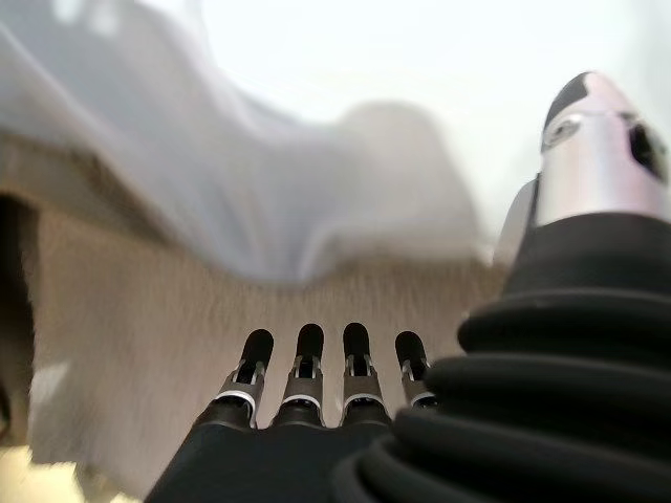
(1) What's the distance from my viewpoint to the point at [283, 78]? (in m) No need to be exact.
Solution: about 0.14m
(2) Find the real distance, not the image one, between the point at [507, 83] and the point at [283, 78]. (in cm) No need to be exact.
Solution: about 9cm
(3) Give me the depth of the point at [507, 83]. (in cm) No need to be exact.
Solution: about 11cm
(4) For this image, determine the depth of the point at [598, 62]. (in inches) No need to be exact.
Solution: about 4in
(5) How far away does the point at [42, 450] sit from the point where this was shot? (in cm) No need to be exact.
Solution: about 24cm
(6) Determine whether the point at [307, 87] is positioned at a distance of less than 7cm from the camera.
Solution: no
